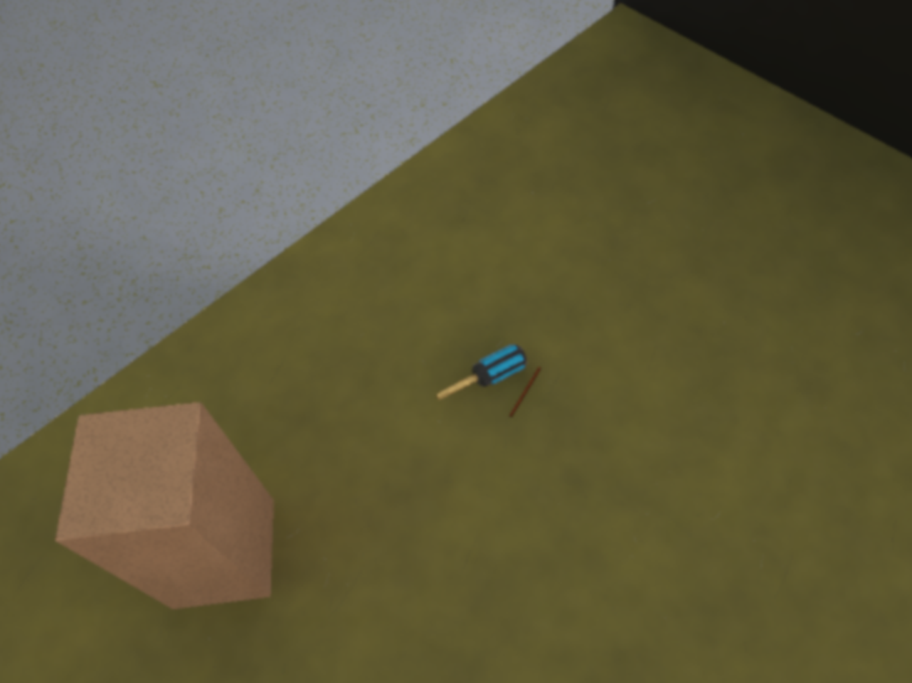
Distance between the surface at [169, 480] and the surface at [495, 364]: 316 millimeters
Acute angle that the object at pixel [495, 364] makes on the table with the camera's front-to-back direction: 65 deg
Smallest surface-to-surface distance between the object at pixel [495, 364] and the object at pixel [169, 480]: 169 millimeters
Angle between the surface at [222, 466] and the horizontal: 90 deg
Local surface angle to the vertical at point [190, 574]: 0 deg
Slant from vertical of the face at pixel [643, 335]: 90 deg
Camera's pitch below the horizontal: 58 deg
